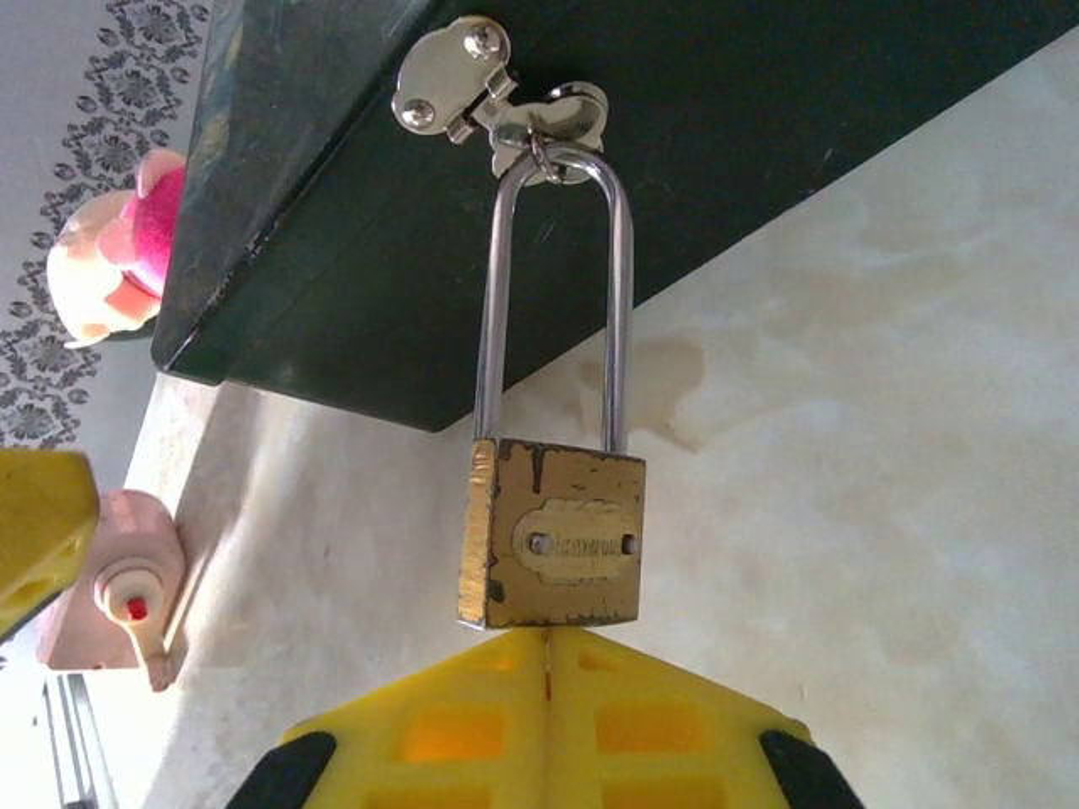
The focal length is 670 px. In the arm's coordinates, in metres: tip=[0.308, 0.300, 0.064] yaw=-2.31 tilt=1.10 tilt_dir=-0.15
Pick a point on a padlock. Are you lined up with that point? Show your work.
Padlock: at (553, 536)
Going straight down, the gripper lands at: (744, 665)
Gap right in the image ~ 0.005 m (as if seen from straight overhead; perspective puts the point's pixel left of the landing spot)
Gap up in the image ~ 0.017 m
Image right, in the arm's axes = (cos(yaw), sin(yaw)) = (cos(-2.31), sin(-2.31)) = (-0.674, -0.739)
Image up, in the arm's axes = (-sin(yaw), cos(yaw)) = (0.739, -0.674)
Move = gap right * image right + gap up * image up = 0.005 * (-0.674, -0.739) + 0.017 * (0.739, -0.674) = (0.009, -0.015) m
Goal = tip + move = (0.308, 0.300) + (0.009, -0.015) = (0.317, 0.285) m
Length of the move = sqrt(0.009**2 + (-0.015)**2) = 0.017 m
Lined up (within 0.02 m)? 0.017 < 0.02, so yes
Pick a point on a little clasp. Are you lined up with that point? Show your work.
Little clasp: at (456, 76)
Going straight down, the gripper lands at: (744, 665)
Gap right in the image ~ 0.010 m (as if seen from straight overhead; perspective puts the point's pixel left of the landing spot)
Gap up in the image ~ 0.084 m
Image right, in the arm's axes = (cos(yaw), sin(yaw)) = (cos(-2.31), sin(-2.31)) = (-0.674, -0.739)
Image up, in the arm's axes = (-sin(yaw), cos(yaw)) = (0.739, -0.674)
Move = gap right * image right + gap up * image up = 0.010 * (-0.674, -0.739) + 0.084 * (0.739, -0.674) = (0.055, -0.064) m
Goal = tip + move = (0.308, 0.300) + (0.055, -0.064) = (0.363, 0.236) m
Length of the move = sqrt(0.055**2 + (-0.064)**2) = 0.084 m
Lined up (within 0.02 m)? 0.084 >= 0.02, so no
